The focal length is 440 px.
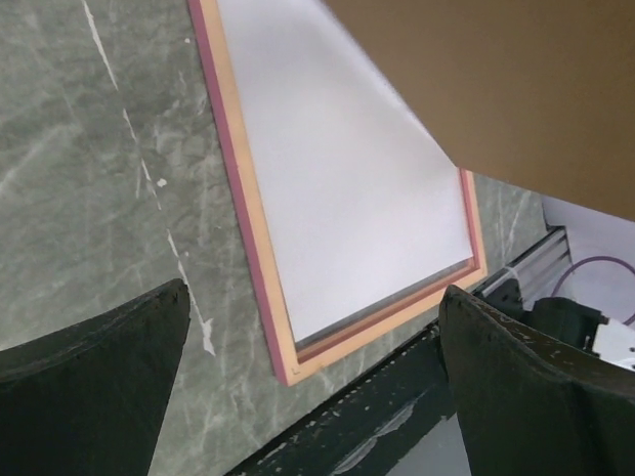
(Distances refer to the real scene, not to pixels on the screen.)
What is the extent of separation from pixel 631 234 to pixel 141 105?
0.74 metres

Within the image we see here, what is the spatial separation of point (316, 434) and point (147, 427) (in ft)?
1.20

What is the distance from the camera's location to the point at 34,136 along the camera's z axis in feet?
1.00

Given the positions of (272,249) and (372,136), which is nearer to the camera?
(272,249)

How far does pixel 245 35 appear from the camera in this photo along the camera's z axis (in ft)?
1.32

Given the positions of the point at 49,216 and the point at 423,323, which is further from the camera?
the point at 423,323

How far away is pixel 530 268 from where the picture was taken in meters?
0.70

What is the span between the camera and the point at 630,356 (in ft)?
1.50

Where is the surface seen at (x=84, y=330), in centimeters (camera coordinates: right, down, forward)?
(-5.2, 2.1, 10.0)

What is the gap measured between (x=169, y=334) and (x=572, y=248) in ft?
2.69

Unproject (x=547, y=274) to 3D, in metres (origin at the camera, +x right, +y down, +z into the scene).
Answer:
(0.390, 0.063, 0.732)

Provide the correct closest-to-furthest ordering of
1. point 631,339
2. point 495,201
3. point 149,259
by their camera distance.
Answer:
point 149,259 < point 631,339 < point 495,201

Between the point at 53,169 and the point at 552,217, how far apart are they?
2.526ft

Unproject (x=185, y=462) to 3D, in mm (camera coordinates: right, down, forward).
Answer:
(-109, 186, 368)

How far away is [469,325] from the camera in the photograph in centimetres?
11.6

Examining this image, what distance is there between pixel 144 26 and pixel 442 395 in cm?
51.9

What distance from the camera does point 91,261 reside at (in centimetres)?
32.7

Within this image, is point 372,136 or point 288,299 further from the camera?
point 372,136

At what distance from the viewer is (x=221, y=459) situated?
387 millimetres

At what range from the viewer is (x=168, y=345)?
129 mm

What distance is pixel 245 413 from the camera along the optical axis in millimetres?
400

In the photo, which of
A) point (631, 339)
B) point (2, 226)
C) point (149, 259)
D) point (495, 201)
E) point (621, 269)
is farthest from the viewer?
point (621, 269)

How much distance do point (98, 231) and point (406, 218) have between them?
1.093 feet
